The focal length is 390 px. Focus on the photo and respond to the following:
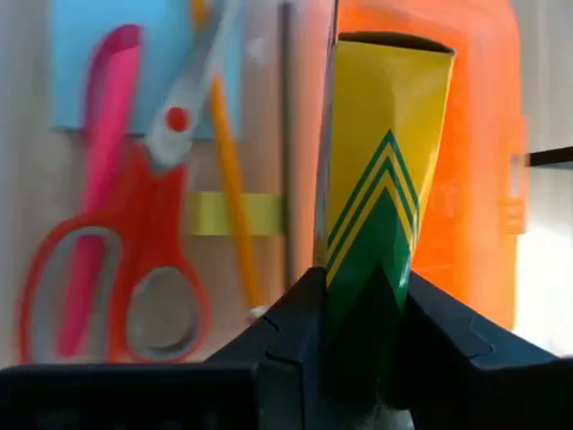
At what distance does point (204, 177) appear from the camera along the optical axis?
0.189 m

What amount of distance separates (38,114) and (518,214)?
0.304 metres

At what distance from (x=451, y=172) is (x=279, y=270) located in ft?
0.449

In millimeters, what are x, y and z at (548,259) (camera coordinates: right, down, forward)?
(215, 37, 297)

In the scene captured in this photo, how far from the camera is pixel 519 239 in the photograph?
28.3 cm

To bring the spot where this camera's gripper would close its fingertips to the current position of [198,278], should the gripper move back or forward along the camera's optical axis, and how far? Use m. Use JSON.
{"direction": "forward", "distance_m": 0.082}

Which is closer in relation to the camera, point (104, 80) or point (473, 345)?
point (473, 345)

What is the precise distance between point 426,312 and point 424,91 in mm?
42

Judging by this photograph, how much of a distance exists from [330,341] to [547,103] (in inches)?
12.70

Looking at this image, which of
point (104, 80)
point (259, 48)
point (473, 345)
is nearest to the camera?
point (473, 345)

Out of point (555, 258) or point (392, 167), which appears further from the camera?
point (555, 258)

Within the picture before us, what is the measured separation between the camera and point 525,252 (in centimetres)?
28.6

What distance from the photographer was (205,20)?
185mm

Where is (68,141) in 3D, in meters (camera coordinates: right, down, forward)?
(-0.090, -0.031, 0.170)

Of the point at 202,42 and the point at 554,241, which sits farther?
the point at 554,241

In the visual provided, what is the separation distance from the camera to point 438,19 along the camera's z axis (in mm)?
244

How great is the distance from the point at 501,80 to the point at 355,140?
0.261 metres

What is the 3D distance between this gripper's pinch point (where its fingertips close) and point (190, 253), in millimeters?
103

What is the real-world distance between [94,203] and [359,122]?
0.458ft

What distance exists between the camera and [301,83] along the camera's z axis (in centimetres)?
20.3

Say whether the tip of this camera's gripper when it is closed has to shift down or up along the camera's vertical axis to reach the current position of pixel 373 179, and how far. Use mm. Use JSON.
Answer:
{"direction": "up", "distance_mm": 26}

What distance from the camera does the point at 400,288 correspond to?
7.4 centimetres

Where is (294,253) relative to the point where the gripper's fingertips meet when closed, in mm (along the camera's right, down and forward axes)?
(-16, 1, 96)

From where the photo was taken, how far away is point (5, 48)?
162mm

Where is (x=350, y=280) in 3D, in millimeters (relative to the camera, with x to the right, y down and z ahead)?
(13, 13, 75)

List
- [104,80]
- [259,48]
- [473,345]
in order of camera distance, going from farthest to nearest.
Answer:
[259,48] → [104,80] → [473,345]

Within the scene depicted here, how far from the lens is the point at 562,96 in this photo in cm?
30.6
